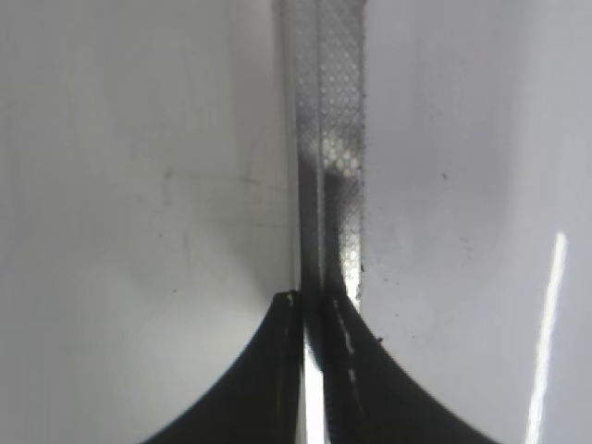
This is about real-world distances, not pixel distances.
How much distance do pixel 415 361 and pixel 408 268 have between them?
0.030 m

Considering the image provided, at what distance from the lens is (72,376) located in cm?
12.5

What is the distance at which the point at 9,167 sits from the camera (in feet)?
0.349

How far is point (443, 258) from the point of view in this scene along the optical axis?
118 millimetres

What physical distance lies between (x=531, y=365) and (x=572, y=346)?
0.013 meters

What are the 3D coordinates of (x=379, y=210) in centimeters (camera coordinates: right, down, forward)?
(2.0, 0.1, 11.0)

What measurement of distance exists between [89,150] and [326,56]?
58mm

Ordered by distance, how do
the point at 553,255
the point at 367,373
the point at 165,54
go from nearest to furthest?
1. the point at 367,373
2. the point at 165,54
3. the point at 553,255

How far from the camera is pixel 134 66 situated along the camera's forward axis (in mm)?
101

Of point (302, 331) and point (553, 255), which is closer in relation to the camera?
point (302, 331)

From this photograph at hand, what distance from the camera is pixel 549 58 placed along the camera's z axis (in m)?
0.105

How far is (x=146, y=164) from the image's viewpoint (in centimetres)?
10.7

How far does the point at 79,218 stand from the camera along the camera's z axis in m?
0.110

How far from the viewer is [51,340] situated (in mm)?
120

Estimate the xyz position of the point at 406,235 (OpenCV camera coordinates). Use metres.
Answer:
(0.027, 0.007, 0.113)

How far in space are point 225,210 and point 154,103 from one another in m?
0.029

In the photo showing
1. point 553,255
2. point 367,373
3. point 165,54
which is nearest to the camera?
point 367,373

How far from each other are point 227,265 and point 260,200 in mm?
19

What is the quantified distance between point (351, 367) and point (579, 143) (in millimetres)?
80

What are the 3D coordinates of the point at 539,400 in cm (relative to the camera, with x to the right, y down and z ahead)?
(7.3, 5.8, 13.8)

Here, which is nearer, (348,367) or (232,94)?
(348,367)

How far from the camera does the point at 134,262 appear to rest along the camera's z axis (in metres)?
0.114
